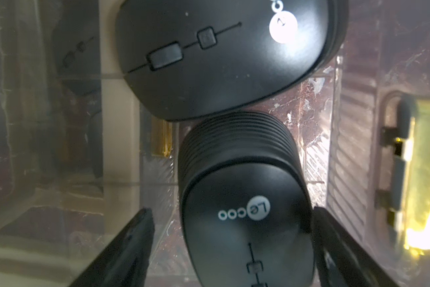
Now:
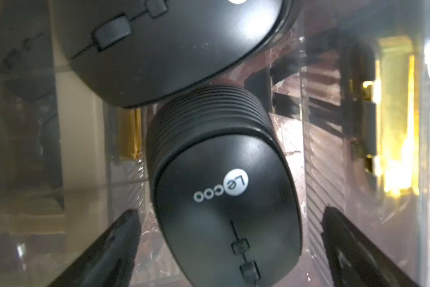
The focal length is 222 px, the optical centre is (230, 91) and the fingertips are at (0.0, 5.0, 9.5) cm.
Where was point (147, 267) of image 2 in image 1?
[171, 263]
